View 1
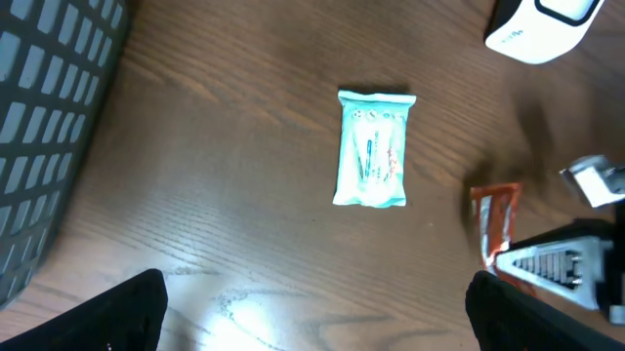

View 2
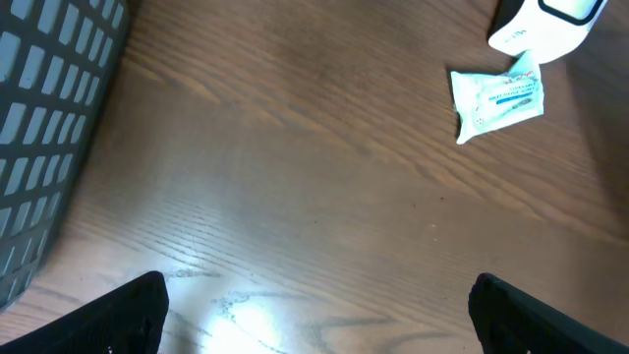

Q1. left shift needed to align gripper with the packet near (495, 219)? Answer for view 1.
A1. nope

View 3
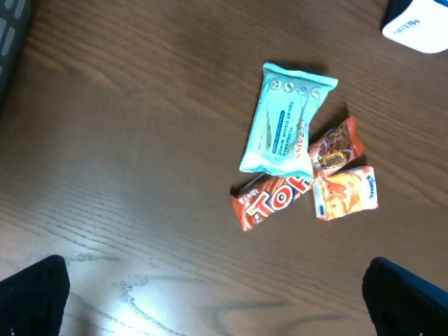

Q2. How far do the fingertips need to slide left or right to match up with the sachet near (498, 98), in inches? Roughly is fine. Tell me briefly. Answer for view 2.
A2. Estimate: 9 inches right.

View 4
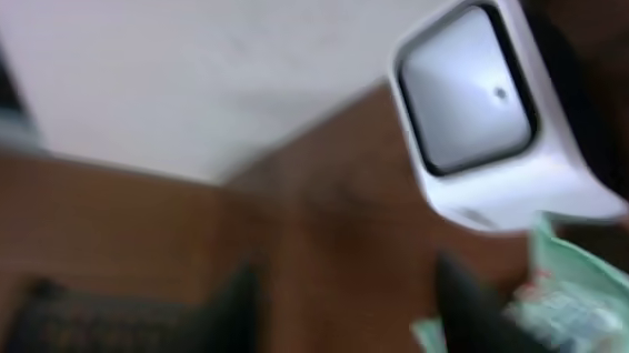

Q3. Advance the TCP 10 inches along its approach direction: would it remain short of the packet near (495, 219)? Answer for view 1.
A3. nope

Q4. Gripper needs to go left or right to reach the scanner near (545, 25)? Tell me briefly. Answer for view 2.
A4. My answer: right.

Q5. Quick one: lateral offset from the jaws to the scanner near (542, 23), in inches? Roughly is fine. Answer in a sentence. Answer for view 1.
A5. I'd say 10 inches right.

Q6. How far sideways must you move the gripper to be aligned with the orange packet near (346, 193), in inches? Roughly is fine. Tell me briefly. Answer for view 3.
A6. Estimate: 6 inches right.

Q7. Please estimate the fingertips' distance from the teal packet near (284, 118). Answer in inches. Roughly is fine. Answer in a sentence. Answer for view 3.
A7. Distance is 11 inches.

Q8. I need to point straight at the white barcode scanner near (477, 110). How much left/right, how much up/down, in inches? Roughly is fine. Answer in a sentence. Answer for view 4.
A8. That's 3 inches right and 1 inch up.

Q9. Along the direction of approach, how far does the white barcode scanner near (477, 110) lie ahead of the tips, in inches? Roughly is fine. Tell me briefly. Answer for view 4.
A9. The white barcode scanner near (477, 110): 4 inches.

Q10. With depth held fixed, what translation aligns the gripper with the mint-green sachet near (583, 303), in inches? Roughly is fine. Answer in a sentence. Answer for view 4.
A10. The offset is 5 inches right and 2 inches down.

